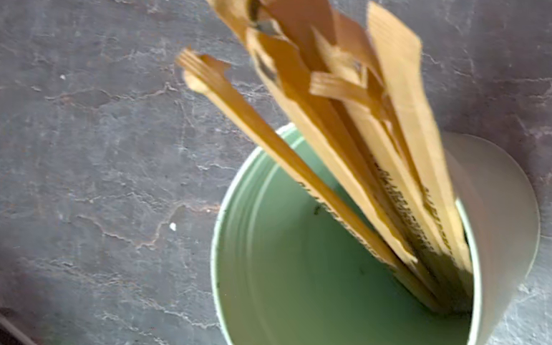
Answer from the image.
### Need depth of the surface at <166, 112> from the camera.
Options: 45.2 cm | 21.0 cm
45.2 cm

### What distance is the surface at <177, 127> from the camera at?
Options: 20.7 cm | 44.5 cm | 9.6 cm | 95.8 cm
44.5 cm

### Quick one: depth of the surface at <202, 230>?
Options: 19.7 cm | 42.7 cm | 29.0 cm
42.7 cm

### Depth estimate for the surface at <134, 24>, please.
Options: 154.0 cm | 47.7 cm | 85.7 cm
47.7 cm

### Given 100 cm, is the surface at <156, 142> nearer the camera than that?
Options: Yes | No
Yes

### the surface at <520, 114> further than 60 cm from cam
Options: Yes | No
No

